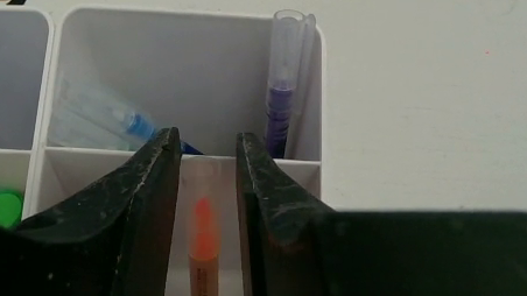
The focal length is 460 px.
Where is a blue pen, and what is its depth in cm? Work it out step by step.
Pixel: (292, 42)
Edge pixels: (267, 82), (304, 86)
Size in the image = √((304 - 267)² + (86 - 82)²) = 37 px
Actual size ≈ 1.4 cm
Depth = focal length · actual size / size in the image = 460 · 1.4 / 37 = 17.4 cm
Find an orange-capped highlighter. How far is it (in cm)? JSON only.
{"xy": [201, 174], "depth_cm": 16.0}
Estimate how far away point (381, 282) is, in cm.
3.1
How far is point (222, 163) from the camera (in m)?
0.15
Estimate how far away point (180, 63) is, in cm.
17.9
